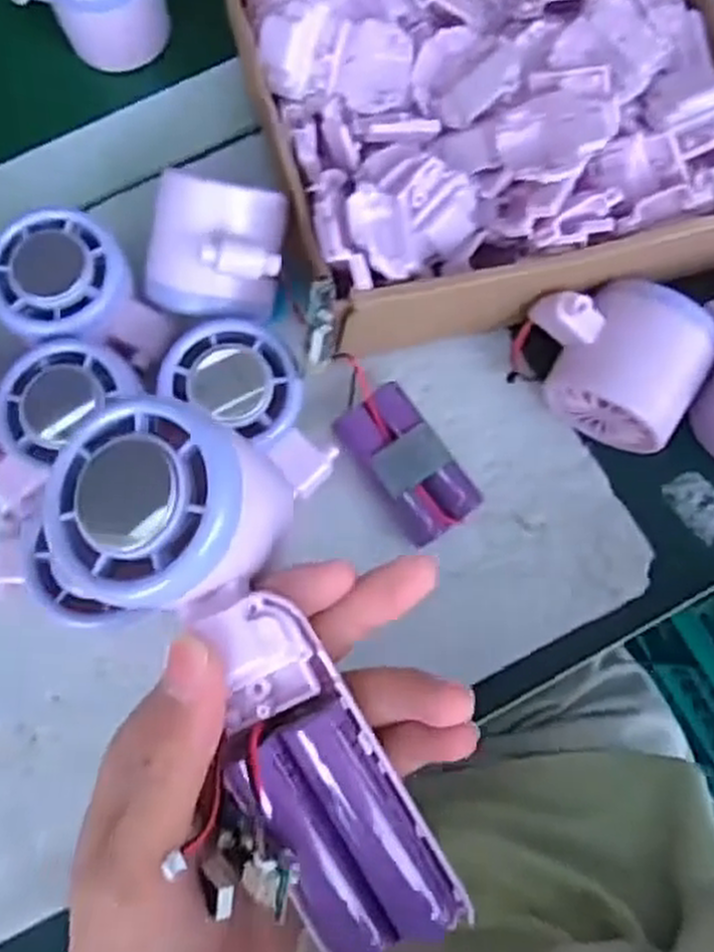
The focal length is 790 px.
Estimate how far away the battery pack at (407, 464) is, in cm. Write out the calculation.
Edges: (359, 400), (453, 526)
Actual size ≈ 6.8 cm
Apparent size = sqrt((453 - 359)^2 + (526 - 400)^2) = 157 px
Depth = focal length * actual size / apparent size = 790 * 6.8 / 157 = 34.2 cm
